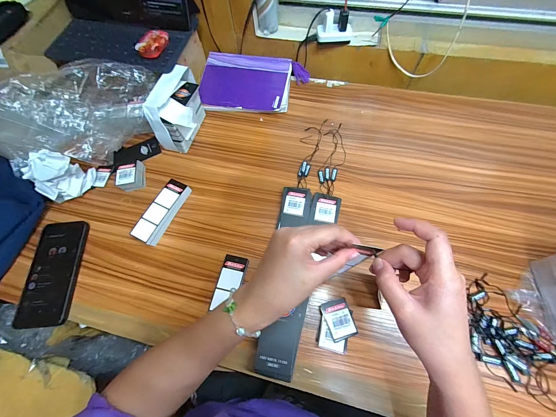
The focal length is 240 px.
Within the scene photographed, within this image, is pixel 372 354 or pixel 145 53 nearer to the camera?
pixel 372 354

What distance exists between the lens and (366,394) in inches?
13.27

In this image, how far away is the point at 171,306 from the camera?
15.62 inches

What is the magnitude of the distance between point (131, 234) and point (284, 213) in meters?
0.260

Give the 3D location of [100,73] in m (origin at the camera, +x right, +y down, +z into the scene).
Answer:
(-0.286, -0.218, 0.393)

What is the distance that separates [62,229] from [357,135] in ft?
1.923

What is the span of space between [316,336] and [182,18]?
63.3 centimetres

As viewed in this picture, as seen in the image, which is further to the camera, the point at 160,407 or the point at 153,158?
the point at 153,158

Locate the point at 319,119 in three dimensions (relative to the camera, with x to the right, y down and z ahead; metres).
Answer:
(0.089, -0.193, 0.531)

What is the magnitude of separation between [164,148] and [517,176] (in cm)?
70.2

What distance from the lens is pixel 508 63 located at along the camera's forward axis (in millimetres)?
501

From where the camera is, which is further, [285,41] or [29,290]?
[285,41]

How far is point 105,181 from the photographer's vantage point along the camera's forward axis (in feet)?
1.651

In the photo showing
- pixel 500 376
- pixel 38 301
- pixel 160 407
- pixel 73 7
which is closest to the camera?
pixel 160 407

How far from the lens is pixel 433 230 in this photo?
207 millimetres

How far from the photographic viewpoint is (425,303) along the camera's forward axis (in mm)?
204

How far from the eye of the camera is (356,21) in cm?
54.6

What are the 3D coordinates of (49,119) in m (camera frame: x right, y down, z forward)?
(-0.414, -0.161, 0.442)

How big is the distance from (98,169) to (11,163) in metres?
0.121

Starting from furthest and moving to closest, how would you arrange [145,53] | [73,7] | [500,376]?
[73,7] > [145,53] > [500,376]

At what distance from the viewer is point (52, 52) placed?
48.7 centimetres

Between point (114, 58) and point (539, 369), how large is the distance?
84.1 centimetres

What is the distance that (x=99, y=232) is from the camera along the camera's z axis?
0.446 meters
